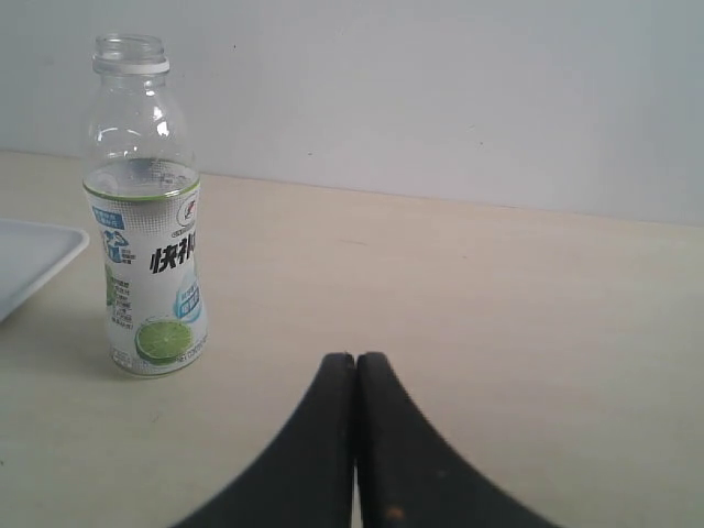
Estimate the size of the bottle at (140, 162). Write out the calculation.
Actual span: about 22.5 cm
Edges: (134, 35), (151, 375)
Apparent span = sqrt((151 - 134)^2 + (375 - 35)^2) = 340 px
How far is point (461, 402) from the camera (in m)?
0.387
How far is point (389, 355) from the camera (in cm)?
42.5
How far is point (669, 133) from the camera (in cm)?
63.5
